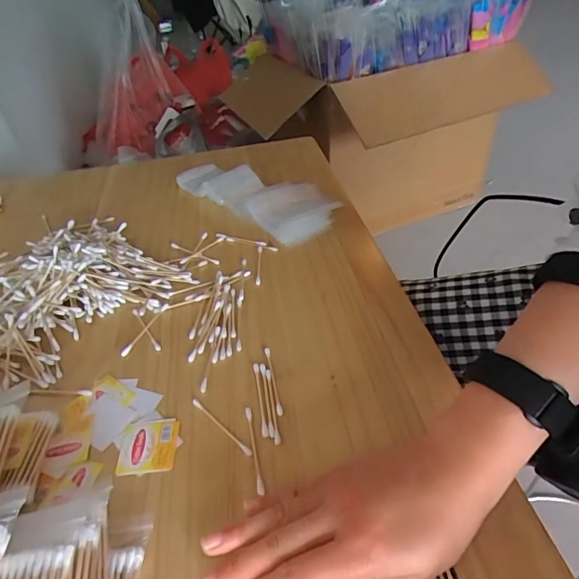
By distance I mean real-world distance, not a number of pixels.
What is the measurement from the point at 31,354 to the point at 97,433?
12.0 centimetres

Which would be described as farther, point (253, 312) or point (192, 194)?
point (192, 194)

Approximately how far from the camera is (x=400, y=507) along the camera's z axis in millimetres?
241

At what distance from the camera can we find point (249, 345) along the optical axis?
0.405 metres

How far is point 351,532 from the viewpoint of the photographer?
235mm

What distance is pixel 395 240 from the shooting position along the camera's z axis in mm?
1670

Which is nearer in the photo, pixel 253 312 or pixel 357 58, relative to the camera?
pixel 253 312

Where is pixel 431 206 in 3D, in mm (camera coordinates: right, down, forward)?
(544, -318, 1660)

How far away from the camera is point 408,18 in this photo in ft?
4.144

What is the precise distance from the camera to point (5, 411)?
0.326 meters

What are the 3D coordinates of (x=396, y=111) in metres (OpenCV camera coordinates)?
(0.283, -0.471, 1.150)

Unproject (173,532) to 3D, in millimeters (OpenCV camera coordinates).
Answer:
(-77, 160, 286)

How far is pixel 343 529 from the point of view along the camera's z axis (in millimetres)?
238

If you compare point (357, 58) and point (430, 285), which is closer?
point (430, 285)

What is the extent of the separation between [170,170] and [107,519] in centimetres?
59.2

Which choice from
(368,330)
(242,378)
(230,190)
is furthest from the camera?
(230,190)

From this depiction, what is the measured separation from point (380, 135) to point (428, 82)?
0.745 feet

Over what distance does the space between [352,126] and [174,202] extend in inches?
25.90

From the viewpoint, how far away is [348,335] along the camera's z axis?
412 mm

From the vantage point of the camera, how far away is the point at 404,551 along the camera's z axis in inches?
9.04

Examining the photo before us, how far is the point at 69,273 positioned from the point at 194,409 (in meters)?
0.204

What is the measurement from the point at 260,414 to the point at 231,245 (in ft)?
0.860

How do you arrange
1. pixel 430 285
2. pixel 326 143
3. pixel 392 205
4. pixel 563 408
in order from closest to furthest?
pixel 563 408
pixel 430 285
pixel 326 143
pixel 392 205
